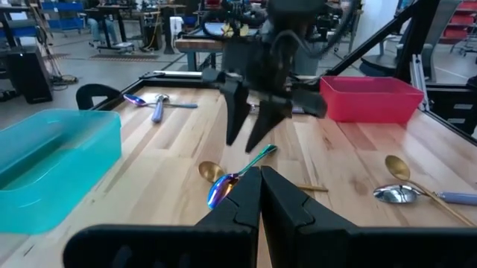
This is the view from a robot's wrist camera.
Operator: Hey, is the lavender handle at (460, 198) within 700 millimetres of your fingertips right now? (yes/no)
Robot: yes
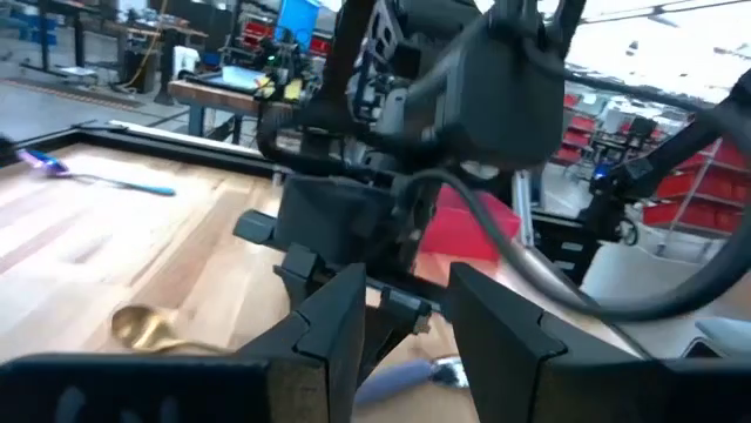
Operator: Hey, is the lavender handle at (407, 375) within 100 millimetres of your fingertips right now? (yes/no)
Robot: no
